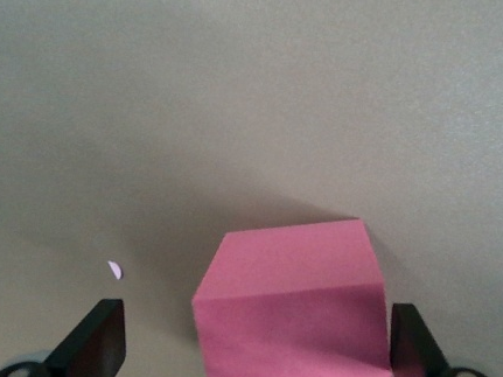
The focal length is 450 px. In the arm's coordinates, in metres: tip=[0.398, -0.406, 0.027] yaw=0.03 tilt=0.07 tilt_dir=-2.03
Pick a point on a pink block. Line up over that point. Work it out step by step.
Pink block: at (290, 313)
Spot straight below the gripper: (258, 325)
Error right in the image ≈ 0.013 m
Error up in the image ≈ 0.019 m
Image right, in the arm's axes = (cos(yaw), sin(yaw)) = (cos(0.03), sin(0.03)) = (1.000, 0.030)
Image up, in the arm's axes = (-sin(yaw), cos(yaw)) = (-0.030, 1.000)
Move = error right × image right + error up × image up = 0.013 × (1.000, 0.030) + 0.019 × (-0.030, 1.000) = (0.012, 0.019) m
Target = tip + move = (0.398, -0.406) + (0.012, 0.019) = (0.410, -0.387) m
Distance to move = √(0.012² + 0.019²) = 0.022 m
Already lined up (within 0.02 m)? 0.022 ≥ 0.02, so no
